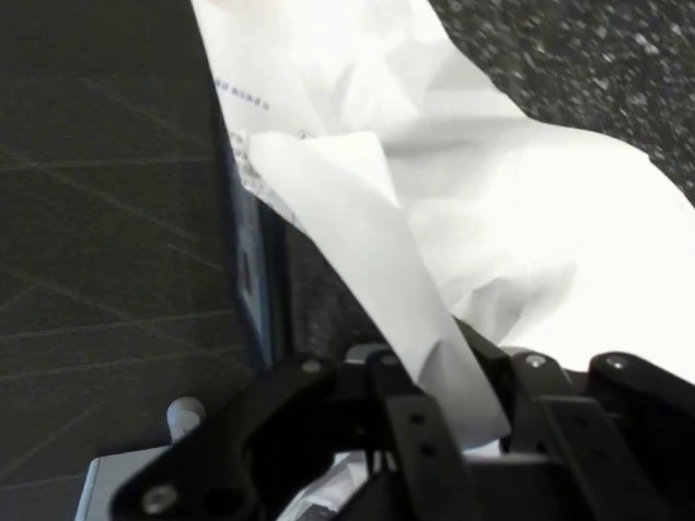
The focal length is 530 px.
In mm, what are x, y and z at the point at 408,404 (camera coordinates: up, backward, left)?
(-27, -100, -11)

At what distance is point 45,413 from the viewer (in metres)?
0.994

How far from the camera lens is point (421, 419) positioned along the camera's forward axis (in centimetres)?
9.7

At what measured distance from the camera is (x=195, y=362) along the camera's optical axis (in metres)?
1.053

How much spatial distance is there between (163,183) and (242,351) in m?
0.369

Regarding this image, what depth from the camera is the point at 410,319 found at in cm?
13.3

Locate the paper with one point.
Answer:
(368, 231)

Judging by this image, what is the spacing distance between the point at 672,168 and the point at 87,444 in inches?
43.54

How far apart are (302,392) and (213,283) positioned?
37.35 inches

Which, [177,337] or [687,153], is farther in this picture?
[177,337]

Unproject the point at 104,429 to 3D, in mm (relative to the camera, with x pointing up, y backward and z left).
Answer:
(-335, -1033, 481)

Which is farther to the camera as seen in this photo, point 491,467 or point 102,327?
point 102,327

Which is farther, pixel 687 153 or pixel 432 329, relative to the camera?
pixel 687 153

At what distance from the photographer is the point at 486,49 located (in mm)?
196

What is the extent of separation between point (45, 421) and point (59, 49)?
0.680 metres

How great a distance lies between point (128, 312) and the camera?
99.2 centimetres

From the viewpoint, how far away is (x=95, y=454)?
40.87 inches

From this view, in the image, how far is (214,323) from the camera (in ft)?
3.432
